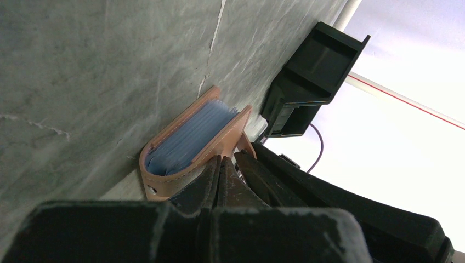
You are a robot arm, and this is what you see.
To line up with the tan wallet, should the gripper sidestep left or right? left
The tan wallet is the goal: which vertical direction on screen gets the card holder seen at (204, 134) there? down
